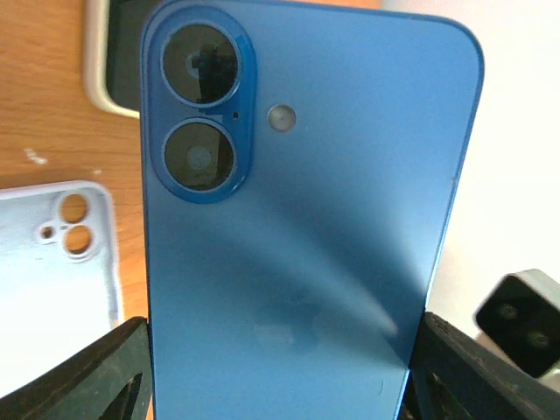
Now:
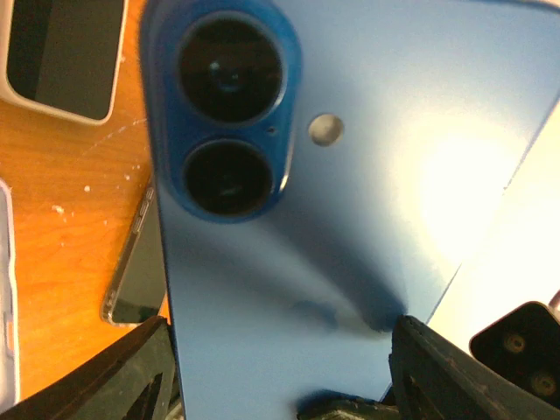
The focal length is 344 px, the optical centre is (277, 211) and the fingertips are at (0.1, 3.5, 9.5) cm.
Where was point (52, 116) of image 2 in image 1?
[137, 120]
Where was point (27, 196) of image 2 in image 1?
[124, 200]
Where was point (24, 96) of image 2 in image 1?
[118, 103]
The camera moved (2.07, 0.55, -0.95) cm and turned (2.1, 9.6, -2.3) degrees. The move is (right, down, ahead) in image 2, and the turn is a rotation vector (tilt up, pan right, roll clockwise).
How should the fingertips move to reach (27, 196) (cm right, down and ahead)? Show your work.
In image 1: (124, 200)
Lens distortion: small, but the shift is too small to rely on once the turn is undone
Estimated depth ≈ 20.5 cm
Right of the camera ≈ -15.1 cm
Down from the camera ≈ -0.9 cm
From the fingertips = (right, down, depth) − fingertips = (-15.1, -0.9, 20.5) − (0.1, 3.5, 9.5) = (-15.2, -4.4, 11.0) cm
Is that point where the fingertips would close? no
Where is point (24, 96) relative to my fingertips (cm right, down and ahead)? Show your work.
In image 1: (118, 103)
Lens distortion: small, but the shift is too small to rely on once the turn is undone
Estimated depth ≈ 18.2 cm
Right of the camera ≈ -13.6 cm
Down from the camera ≈ -6.1 cm
From the fingertips = (right, down, depth) − fingertips = (-13.6, -6.1, 18.2) − (0.1, 3.5, 9.5) = (-13.7, -9.6, 8.7) cm
Is that point where the fingertips would close? no
